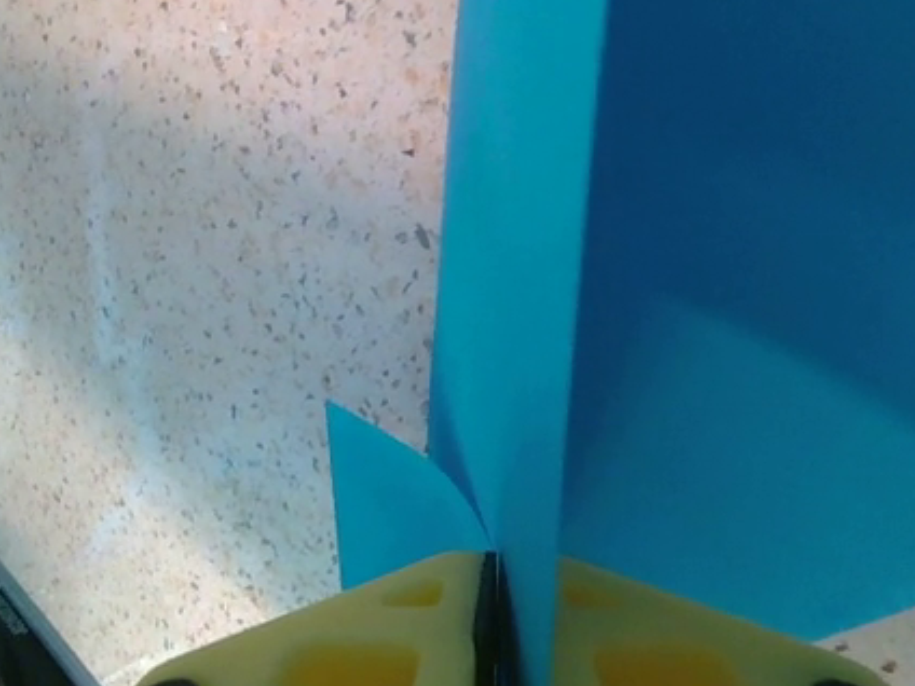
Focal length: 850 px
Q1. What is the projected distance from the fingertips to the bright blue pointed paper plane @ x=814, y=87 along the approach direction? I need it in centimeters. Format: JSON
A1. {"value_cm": 2.7}

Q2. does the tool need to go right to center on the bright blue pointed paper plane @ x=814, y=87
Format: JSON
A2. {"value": true}

